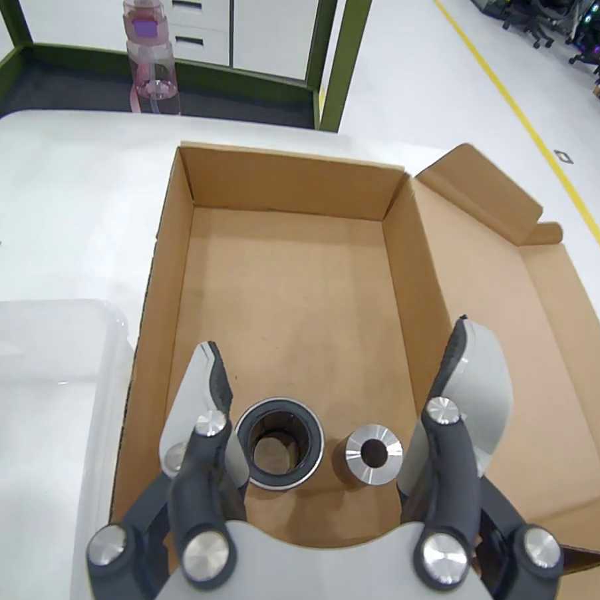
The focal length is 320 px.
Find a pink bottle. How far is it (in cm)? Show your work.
Position in the image: (150, 60)
Edges: (128, 59), (173, 55)
Span in pixels = √((173 − 128)² + (59 − 55)²) = 45 px
Actual span ≈ 7.8 cm
Distance = focal length × actual span ÷ span in pixels = 320 × 7.8 ÷ 45 = 55.5 cm
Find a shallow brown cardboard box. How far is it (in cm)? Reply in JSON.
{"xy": [285, 285], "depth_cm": 30.7}
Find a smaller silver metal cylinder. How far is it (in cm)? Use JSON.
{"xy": [375, 473], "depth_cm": 20.3}
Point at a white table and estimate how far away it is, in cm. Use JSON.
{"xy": [57, 167], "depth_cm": 32.0}
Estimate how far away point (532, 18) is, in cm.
273.1
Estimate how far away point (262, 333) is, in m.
0.28
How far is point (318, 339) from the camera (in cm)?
29.0
